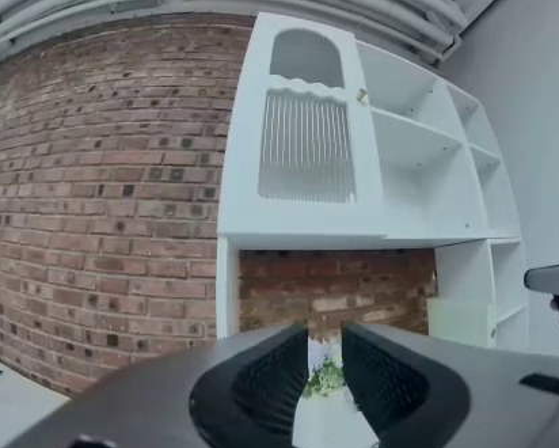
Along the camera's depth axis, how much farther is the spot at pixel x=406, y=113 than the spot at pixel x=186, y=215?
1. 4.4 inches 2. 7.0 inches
1. 4.4 inches
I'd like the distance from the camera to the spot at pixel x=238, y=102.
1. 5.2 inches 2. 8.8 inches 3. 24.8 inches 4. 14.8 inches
4. 14.8 inches
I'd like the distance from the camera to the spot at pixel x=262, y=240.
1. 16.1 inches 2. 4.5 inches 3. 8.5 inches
1. 16.1 inches
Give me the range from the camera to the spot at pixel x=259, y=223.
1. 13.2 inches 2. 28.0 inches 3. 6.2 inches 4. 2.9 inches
1. 13.2 inches
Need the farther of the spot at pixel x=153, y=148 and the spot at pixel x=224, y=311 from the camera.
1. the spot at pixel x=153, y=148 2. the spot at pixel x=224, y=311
1. the spot at pixel x=153, y=148
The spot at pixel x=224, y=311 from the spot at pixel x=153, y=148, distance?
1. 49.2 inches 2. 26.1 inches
2. 26.1 inches
